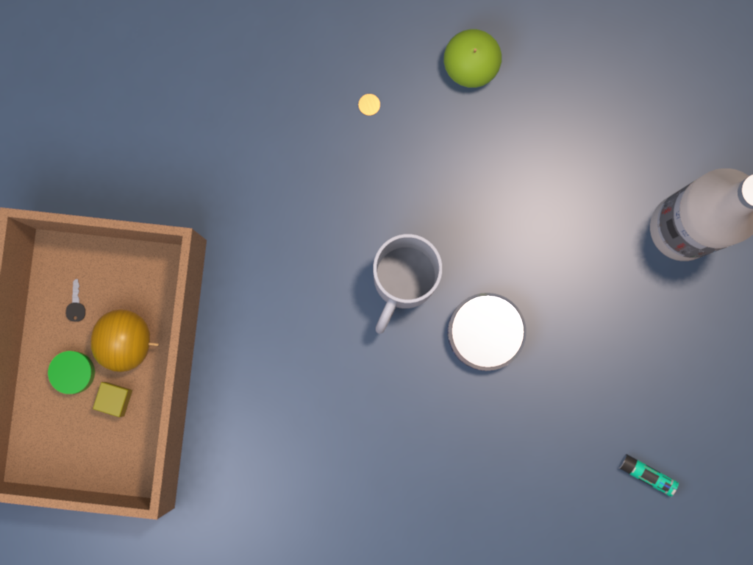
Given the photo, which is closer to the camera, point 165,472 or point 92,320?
point 165,472

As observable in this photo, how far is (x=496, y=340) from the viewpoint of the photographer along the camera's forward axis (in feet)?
4.837

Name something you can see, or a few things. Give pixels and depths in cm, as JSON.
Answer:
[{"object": "key", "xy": [75, 305], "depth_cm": 150.6}, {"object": "mug", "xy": [405, 274], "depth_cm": 151.1}]

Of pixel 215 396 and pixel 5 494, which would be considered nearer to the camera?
pixel 5 494

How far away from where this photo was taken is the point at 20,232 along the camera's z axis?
145.3cm

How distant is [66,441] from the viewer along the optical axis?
4.919ft

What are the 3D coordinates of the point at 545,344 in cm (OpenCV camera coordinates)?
(18.8, 6.9, 150.9)

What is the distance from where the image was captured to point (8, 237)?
55.52 inches

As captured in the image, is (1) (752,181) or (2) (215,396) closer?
(1) (752,181)

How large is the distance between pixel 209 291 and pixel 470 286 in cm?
29.2

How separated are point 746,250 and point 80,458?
0.779 meters

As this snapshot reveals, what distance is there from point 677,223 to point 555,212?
173mm

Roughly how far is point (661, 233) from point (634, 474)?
0.872 ft

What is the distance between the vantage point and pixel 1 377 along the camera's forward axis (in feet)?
4.726

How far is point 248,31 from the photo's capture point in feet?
5.034

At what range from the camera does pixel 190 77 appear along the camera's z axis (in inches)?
60.26

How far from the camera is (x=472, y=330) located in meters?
1.475

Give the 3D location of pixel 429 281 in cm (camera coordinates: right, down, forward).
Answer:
(5.9, -0.1, 151.0)
